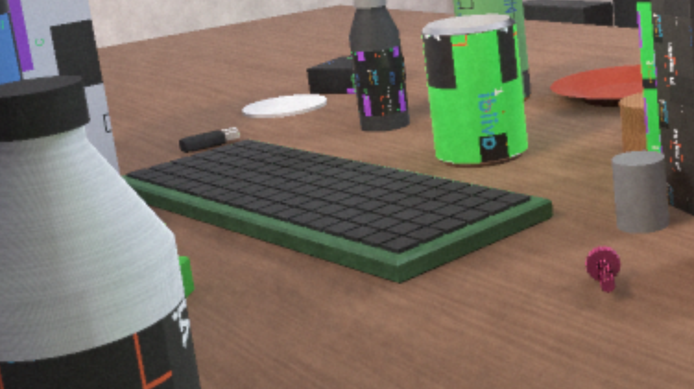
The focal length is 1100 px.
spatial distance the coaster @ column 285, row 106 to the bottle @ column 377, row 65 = 0.193 m
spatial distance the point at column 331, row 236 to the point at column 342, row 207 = 0.050 m
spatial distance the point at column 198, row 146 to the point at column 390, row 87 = 0.181 m
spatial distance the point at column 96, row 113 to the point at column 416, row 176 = 0.307 m
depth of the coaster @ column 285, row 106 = 1.155 m
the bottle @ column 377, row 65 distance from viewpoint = 0.986 m
